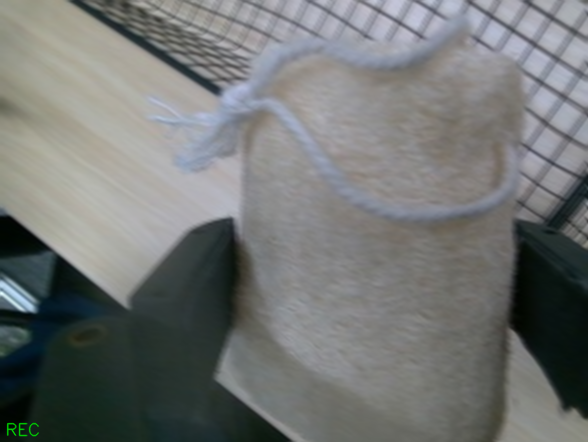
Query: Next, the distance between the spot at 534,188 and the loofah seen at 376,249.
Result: 169 millimeters
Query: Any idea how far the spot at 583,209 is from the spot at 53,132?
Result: 358 millimeters
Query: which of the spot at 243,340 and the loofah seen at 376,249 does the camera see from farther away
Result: the spot at 243,340
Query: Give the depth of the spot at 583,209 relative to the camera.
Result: 192 millimeters
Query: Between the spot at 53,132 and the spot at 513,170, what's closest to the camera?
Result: the spot at 513,170
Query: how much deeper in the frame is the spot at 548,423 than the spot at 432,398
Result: 143 millimeters
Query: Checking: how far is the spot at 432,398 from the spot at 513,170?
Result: 43 millimeters
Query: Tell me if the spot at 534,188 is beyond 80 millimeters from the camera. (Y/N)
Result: Y
